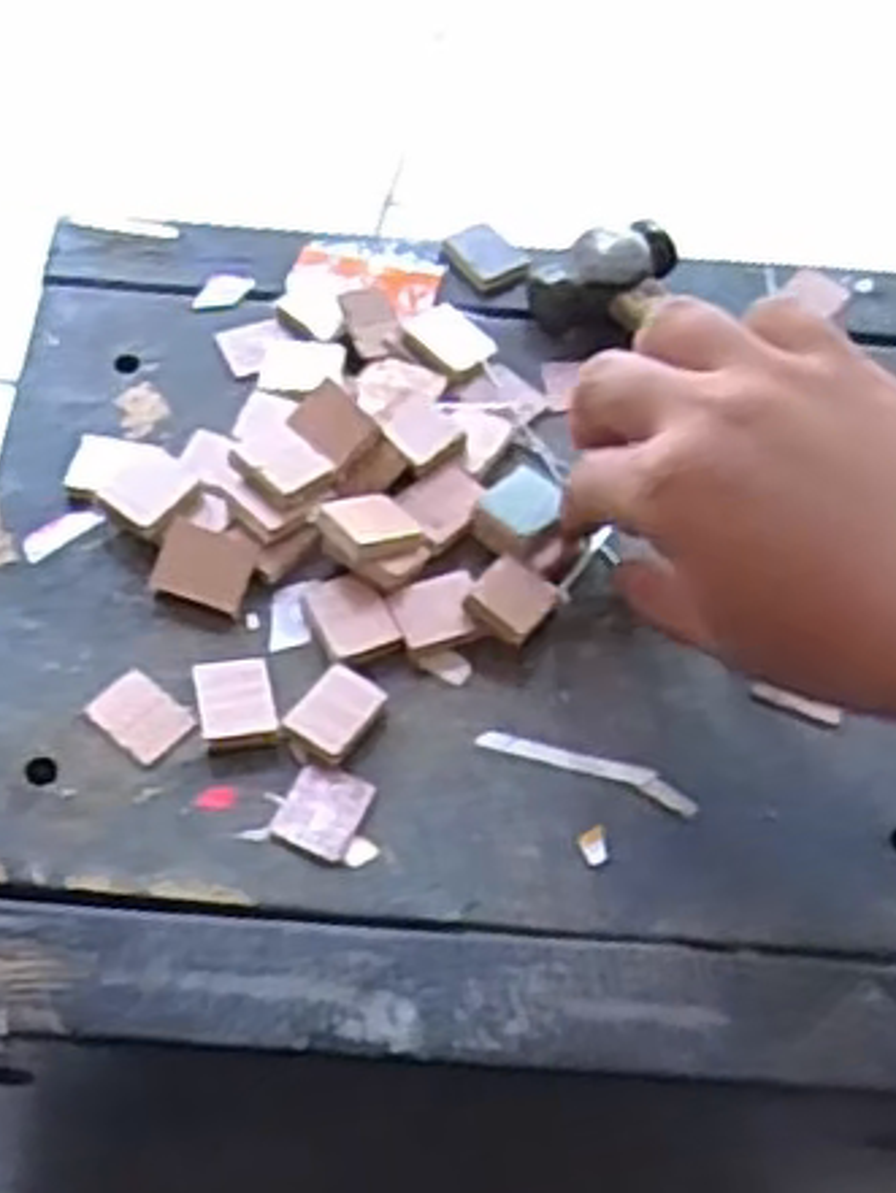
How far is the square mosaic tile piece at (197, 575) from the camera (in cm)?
41.9
